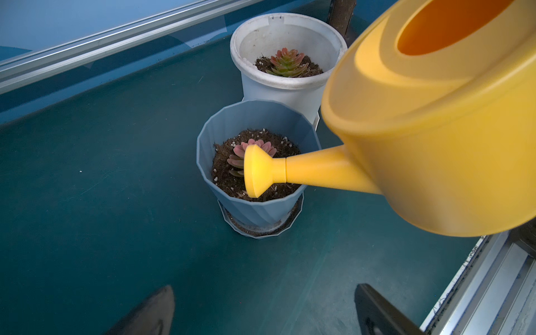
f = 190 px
Report fingertip-to-blue pot seen at 255,208 range. Tell me briefly. -> approx 9.7 cm
